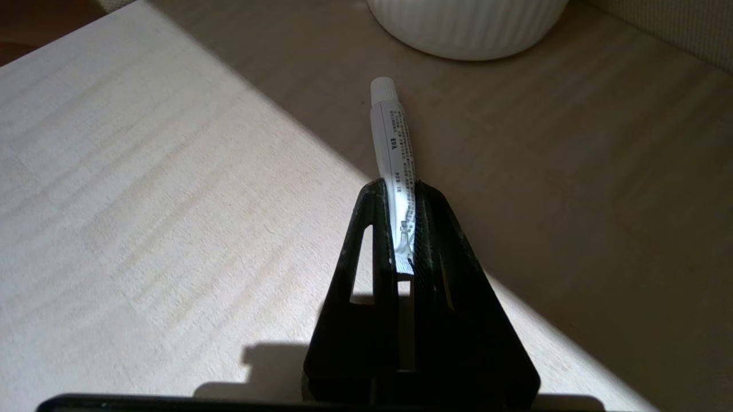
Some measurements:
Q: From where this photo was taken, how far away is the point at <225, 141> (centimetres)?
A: 16
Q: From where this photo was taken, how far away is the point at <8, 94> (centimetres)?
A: 18
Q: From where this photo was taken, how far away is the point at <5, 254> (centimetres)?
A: 14
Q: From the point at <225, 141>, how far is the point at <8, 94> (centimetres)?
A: 12
